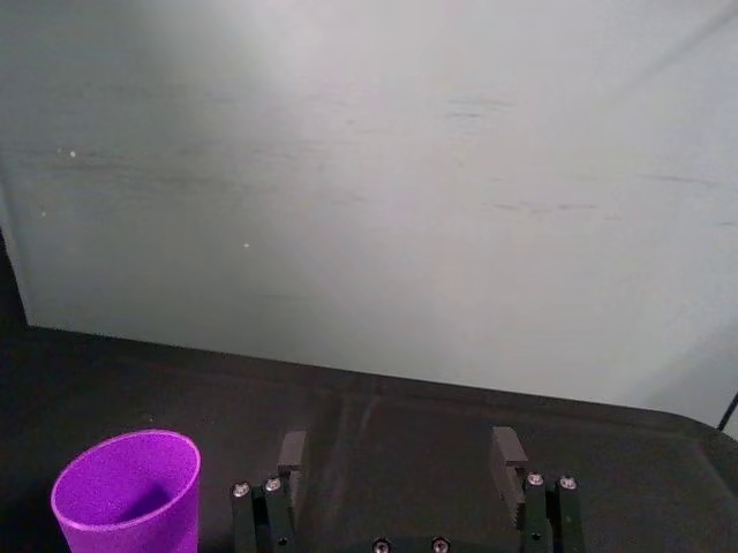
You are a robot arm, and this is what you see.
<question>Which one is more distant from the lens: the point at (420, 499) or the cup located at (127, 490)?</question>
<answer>the point at (420, 499)</answer>
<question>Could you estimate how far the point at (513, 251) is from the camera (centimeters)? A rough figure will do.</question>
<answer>69 cm</answer>
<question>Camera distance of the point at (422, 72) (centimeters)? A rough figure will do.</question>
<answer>63 cm</answer>
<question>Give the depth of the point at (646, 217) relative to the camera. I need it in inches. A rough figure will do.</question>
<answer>25 in</answer>
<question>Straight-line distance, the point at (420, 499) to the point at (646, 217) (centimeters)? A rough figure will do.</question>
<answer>54 cm</answer>
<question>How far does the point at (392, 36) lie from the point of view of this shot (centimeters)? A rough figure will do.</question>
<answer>63 cm</answer>
